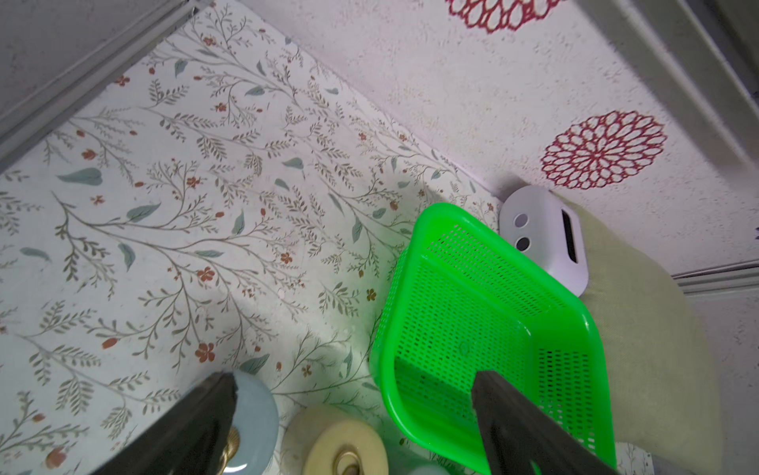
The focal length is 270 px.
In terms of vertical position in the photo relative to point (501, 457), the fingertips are further up.
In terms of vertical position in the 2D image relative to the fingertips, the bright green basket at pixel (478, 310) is further up.
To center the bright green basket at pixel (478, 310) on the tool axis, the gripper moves 19.7 centimetres to the right and 21.8 centimetres down.
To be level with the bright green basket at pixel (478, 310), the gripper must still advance 28.0 centimetres.
